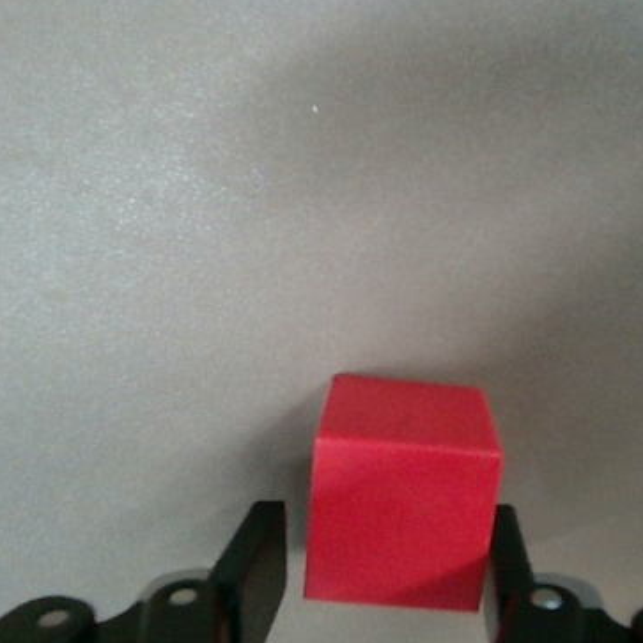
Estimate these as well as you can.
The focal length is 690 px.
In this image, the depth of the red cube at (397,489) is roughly 13 cm.
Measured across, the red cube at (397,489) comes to 4 cm.
